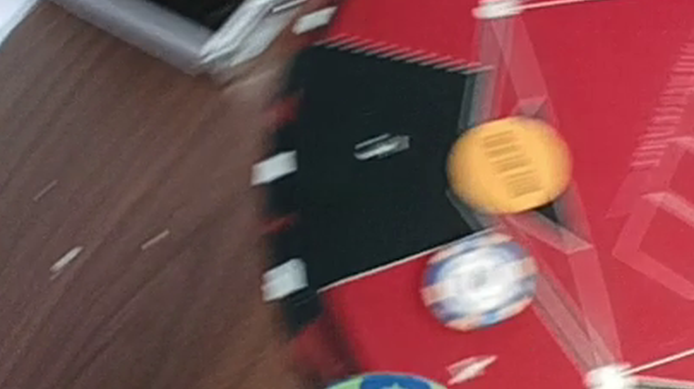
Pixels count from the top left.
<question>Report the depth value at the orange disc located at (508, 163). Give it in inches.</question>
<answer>That's 10.6 inches.</answer>
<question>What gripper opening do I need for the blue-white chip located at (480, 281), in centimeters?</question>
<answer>Just about 4.9 centimeters.</answer>
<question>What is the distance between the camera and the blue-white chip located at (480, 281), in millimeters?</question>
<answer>239 millimeters from the camera.</answer>
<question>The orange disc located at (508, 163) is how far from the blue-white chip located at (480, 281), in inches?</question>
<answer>I get 2.4 inches.</answer>
